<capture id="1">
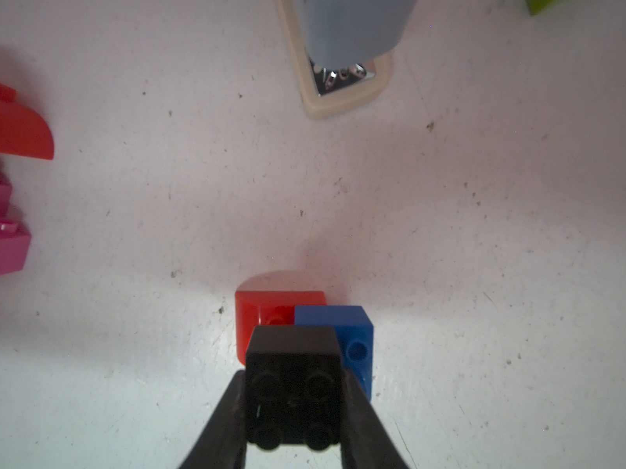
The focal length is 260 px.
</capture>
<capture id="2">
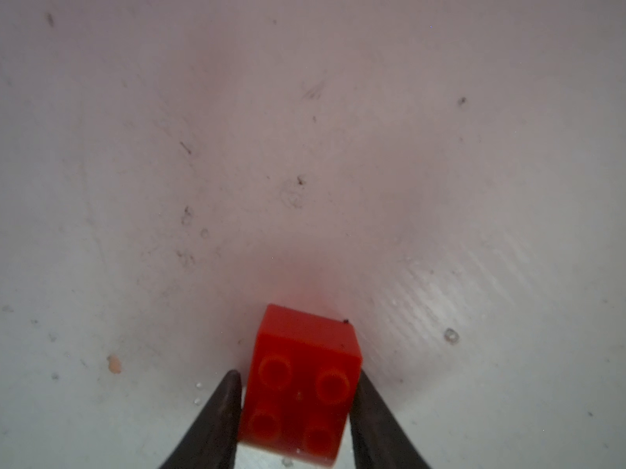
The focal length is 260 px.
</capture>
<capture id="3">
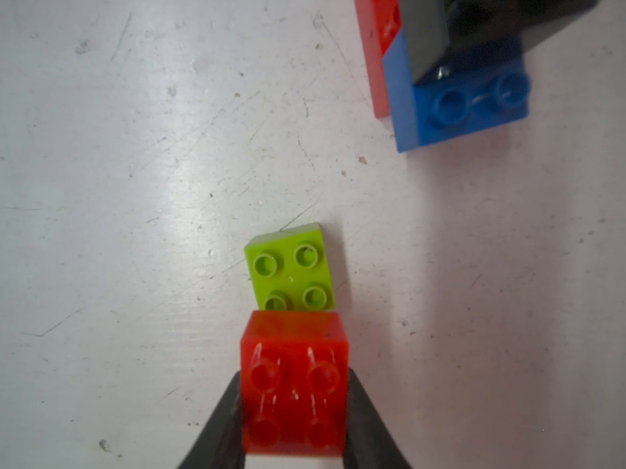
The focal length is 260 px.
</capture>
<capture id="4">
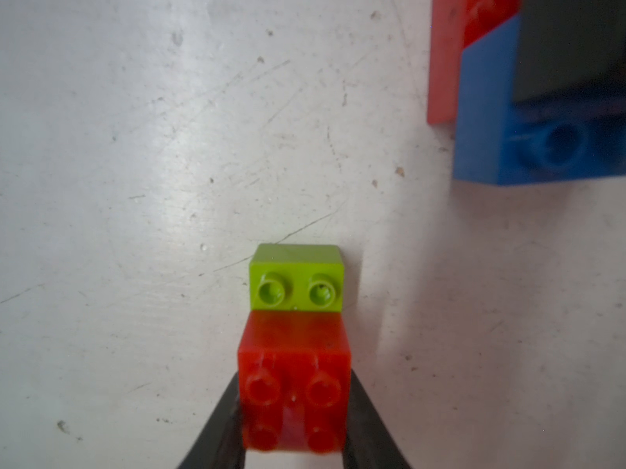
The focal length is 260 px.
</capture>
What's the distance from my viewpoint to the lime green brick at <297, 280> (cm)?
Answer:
8.8 centimetres
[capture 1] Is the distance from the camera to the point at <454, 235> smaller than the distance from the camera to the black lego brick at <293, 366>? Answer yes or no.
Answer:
no
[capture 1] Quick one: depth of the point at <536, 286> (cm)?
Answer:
14.8 centimetres
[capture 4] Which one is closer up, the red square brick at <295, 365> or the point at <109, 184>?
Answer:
the red square brick at <295, 365>
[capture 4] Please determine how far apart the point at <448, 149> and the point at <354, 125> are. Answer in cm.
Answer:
3.5 centimetres
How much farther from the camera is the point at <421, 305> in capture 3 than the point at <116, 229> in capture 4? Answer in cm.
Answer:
2.9 centimetres
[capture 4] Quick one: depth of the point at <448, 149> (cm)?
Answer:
9.9 centimetres
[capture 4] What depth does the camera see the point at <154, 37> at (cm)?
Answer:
8.7 centimetres
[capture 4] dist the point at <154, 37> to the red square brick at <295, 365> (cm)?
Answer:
11.0 centimetres
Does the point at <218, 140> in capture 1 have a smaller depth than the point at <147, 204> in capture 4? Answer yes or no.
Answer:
no
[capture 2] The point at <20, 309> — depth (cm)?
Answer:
9.7 centimetres
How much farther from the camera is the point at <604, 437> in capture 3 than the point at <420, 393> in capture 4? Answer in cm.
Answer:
2.1 centimetres
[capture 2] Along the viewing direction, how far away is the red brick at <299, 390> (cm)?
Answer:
8.2 centimetres
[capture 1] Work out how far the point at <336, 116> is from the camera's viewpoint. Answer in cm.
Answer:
13.2 centimetres
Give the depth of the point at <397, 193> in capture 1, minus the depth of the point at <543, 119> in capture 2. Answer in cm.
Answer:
5.2 centimetres
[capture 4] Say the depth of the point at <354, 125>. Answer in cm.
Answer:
9.6 centimetres
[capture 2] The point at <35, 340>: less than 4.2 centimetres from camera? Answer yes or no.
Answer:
no
